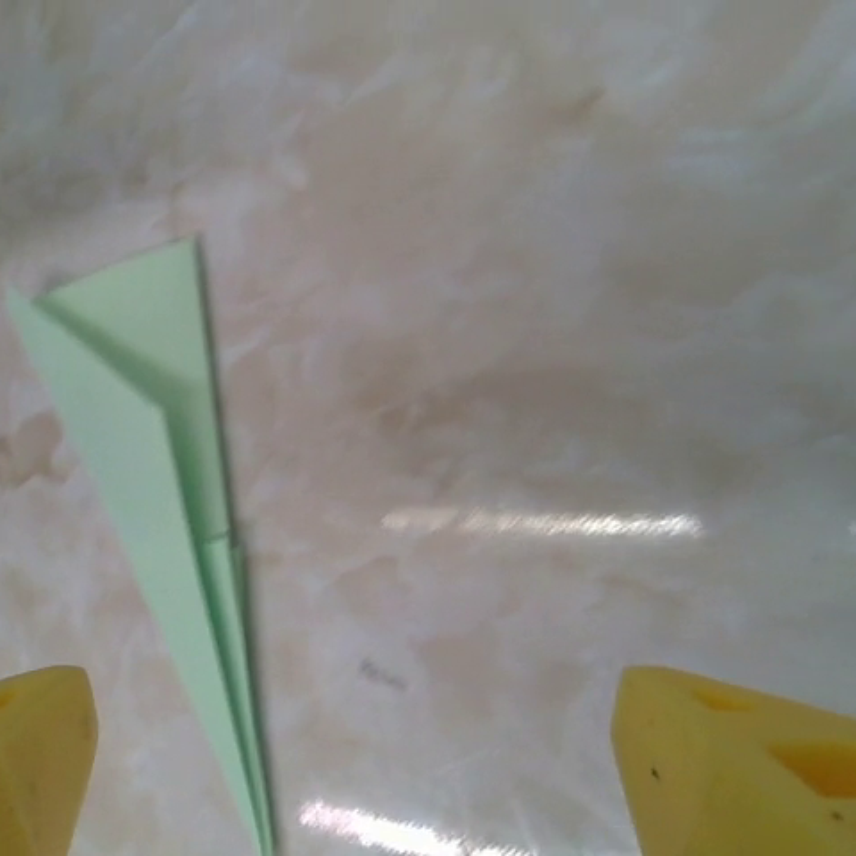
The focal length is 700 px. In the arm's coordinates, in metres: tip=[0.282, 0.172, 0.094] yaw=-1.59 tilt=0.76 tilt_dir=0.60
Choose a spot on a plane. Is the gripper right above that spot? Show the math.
Plane: at (148, 444)
Going straight down, the gripper lands at: (527, 628)
Offset right in the image ~ -0.123 m
Offset up in the image ~ 0.053 m
Image right, in the arm's axes = (cos(yaw), sin(yaw)) = (cos(-1.59), sin(-1.59)) = (-0.019, -1.000)
Image up, in the arm's axes = (-sin(yaw), cos(yaw)) = (1.000, -0.019)
Move = offset right * image right + offset up * image up = -0.123 * (-0.019, -1.000) + 0.053 * (1.000, -0.019) = (0.055, 0.122) m
Target = tip + move = (0.282, 0.172) + (0.055, 0.122) = (0.337, 0.294) m
Length of the move = sqrt(0.055**2 + 0.122**2) = 0.134 m
Lined up (within 0.02 m)? 0.134 >= 0.02, so no
